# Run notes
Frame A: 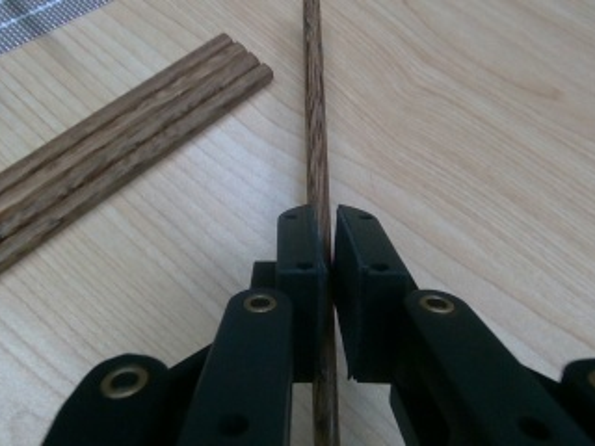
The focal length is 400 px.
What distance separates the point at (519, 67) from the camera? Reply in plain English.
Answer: The estimated depth of the point at (519, 67) from the camera is 18.7 centimeters.
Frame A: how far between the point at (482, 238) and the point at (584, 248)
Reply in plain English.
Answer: The vector from the point at (482, 238) to the point at (584, 248) has a length of 3.9 centimeters.
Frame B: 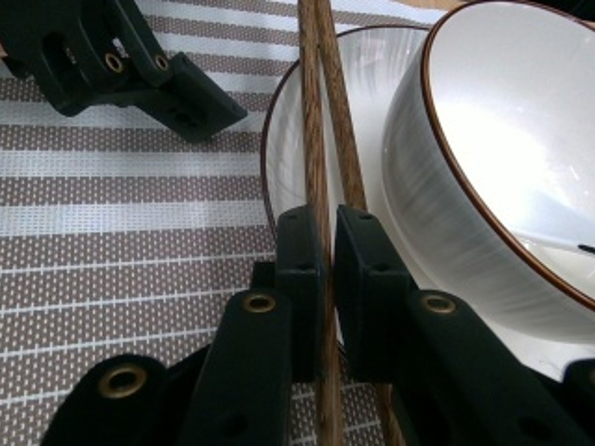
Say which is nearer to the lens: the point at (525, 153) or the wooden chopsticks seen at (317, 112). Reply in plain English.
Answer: Looking at the point at (525, 153) and the wooden chopsticks seen at (317, 112), what sits nearer the lens is the wooden chopsticks seen at (317, 112).
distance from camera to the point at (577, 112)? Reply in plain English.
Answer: The camera's distance to the point at (577, 112) comes out to 15.3 centimeters.
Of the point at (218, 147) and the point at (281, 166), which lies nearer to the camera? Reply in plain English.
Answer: Checking the point at (218, 147) against the point at (281, 166), the one with less depth is the point at (281, 166).
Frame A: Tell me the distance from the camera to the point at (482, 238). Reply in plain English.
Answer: The point at (482, 238) lies at roughly 14.3 centimeters from the camera.
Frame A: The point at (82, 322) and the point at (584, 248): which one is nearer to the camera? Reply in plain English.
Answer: Of the point at (82, 322) and the point at (584, 248), the camera is closer to the point at (82, 322).
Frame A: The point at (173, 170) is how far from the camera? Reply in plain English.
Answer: From the lens, the point at (173, 170) is about 13.6 centimeters away.
